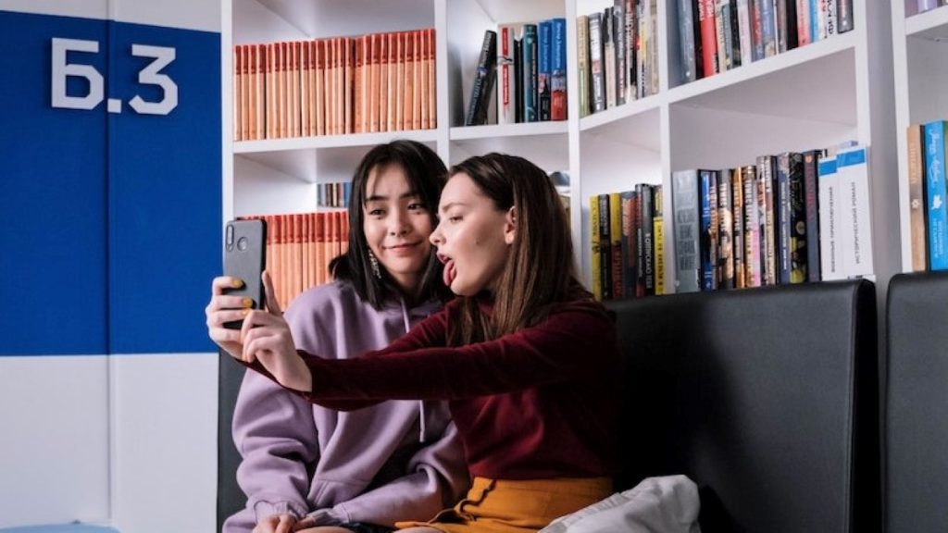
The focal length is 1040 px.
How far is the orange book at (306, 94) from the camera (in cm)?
241.8
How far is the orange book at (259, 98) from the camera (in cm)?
243.0
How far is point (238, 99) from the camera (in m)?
2.436
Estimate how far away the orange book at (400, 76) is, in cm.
235.4
